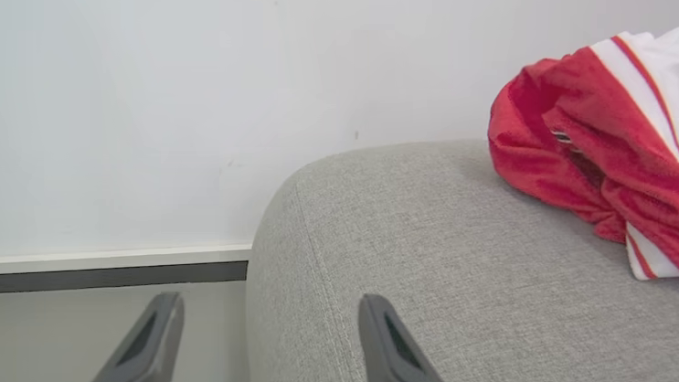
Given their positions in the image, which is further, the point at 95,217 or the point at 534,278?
the point at 95,217

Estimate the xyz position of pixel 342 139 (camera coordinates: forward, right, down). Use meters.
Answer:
(0.667, 0.001, -0.072)

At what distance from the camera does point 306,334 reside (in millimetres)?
253

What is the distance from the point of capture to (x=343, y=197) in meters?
0.340

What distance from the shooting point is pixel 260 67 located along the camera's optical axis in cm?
59.4

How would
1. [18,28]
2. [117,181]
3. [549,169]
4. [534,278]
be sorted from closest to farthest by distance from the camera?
1. [534,278]
2. [549,169]
3. [18,28]
4. [117,181]

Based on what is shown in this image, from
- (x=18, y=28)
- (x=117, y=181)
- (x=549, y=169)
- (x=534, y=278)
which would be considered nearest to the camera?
(x=534, y=278)

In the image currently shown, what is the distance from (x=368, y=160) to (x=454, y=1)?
325 millimetres

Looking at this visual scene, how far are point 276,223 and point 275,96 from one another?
0.291m

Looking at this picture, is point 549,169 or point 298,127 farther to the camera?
point 298,127

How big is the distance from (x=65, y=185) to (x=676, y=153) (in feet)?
2.148

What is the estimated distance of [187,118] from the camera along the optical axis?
60.0cm

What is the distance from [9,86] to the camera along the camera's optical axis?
52.3 cm

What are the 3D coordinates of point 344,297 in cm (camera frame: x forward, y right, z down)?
(25.5, 0.3, 6.1)

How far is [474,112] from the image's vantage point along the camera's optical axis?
2.296 ft

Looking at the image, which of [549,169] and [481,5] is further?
[481,5]

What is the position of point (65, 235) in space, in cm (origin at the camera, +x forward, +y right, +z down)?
(63.0, -41.8, 6.2)

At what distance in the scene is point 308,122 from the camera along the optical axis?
2.115 ft

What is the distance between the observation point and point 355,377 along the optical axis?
21.0 centimetres

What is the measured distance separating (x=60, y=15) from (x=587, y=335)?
0.590 metres

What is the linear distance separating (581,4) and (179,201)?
60.0cm

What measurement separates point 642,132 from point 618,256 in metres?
0.064

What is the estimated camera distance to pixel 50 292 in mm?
661
